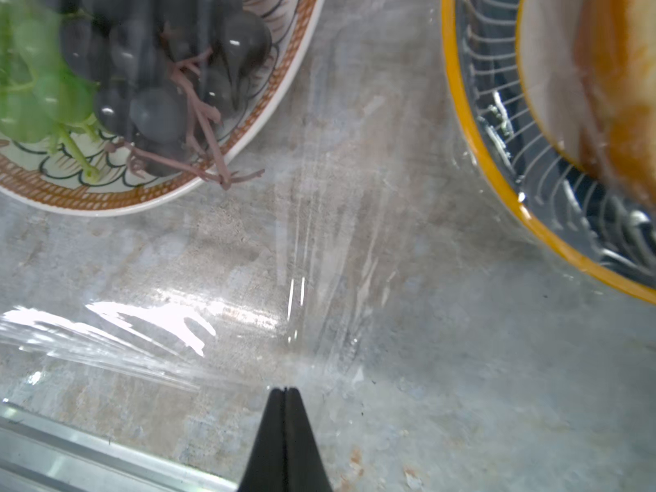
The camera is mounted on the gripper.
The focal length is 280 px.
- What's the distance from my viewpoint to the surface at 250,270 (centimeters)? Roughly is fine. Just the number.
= 15
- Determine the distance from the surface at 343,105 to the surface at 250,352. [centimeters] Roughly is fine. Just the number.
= 13
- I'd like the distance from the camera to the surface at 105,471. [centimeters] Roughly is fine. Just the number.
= 16
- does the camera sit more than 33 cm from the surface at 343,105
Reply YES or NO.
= NO
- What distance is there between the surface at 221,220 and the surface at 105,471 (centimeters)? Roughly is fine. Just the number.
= 17
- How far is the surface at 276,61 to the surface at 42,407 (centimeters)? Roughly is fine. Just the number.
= 24
